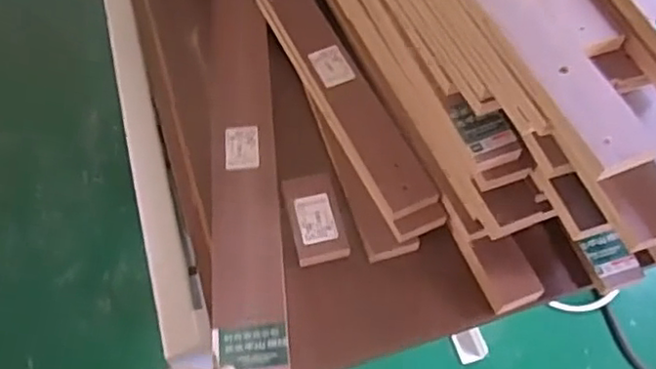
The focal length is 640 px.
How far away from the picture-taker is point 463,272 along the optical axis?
714 millimetres

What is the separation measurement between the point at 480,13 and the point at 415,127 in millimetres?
228

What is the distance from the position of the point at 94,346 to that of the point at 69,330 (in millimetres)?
68

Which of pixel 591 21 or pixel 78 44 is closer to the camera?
pixel 591 21

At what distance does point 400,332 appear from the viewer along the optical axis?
70.2 centimetres

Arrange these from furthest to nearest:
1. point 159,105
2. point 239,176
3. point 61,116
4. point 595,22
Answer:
point 61,116 → point 159,105 → point 239,176 → point 595,22

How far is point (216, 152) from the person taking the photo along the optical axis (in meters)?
0.79

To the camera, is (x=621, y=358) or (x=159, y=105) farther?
(x=621, y=358)

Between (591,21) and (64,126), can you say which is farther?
(64,126)

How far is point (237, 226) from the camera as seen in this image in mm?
735

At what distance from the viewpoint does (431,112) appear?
2.417 ft

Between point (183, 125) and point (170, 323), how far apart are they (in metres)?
0.26

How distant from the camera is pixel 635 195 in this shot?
1.765 ft

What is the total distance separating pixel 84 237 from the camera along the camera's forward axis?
1.60 meters

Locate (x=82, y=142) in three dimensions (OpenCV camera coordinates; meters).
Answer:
(-0.662, -0.114, 1.695)

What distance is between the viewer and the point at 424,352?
4.774 ft

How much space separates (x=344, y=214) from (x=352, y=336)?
0.14m

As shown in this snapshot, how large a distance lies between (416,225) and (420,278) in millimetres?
59

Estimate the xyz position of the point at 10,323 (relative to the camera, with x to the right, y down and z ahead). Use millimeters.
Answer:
(-746, 327, 1476)

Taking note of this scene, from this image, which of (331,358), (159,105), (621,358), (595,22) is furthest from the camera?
(621,358)

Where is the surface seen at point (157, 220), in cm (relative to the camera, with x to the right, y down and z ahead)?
(-21.5, 4.5, 79.8)

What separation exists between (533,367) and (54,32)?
4.855ft

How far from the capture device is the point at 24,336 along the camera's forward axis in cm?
147.1
